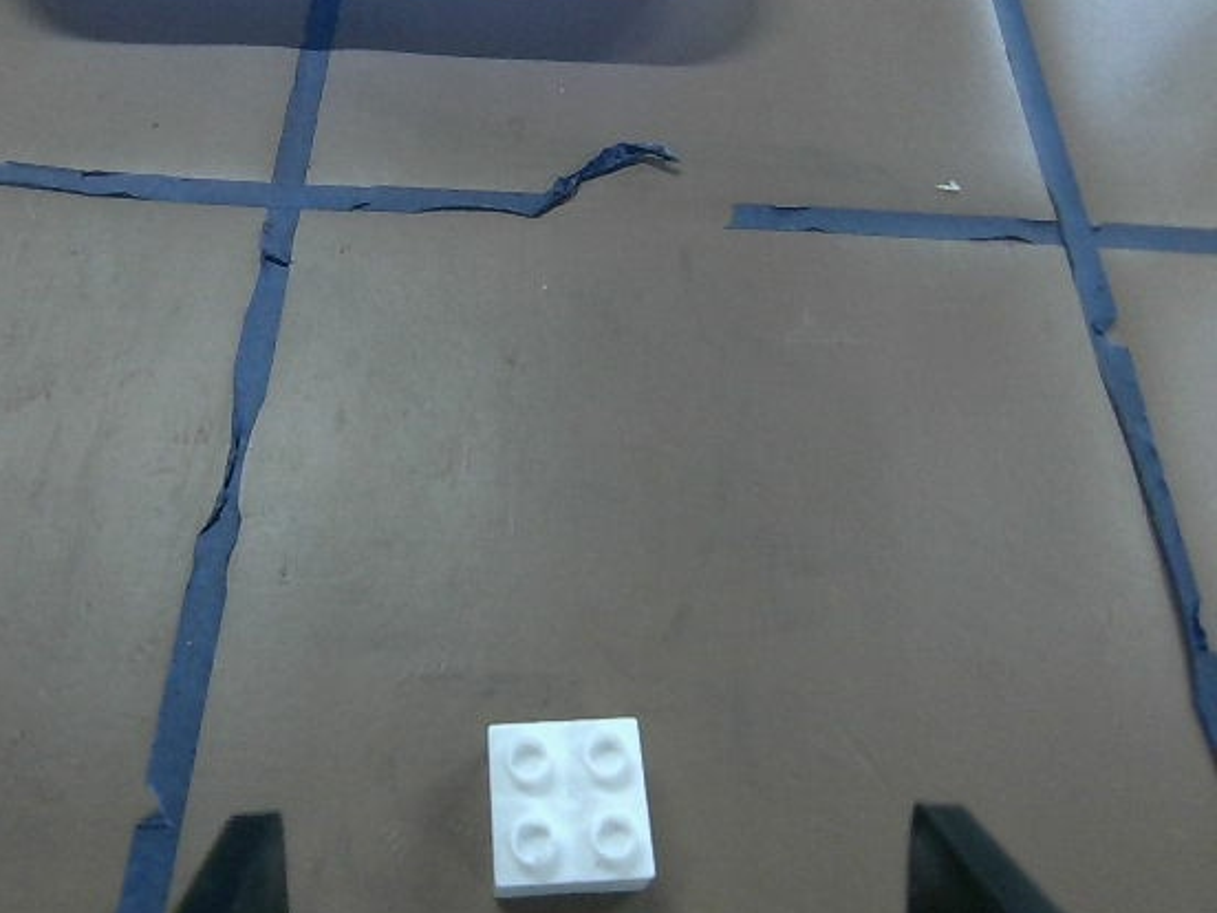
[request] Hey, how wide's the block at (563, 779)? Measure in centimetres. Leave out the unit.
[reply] 3.1
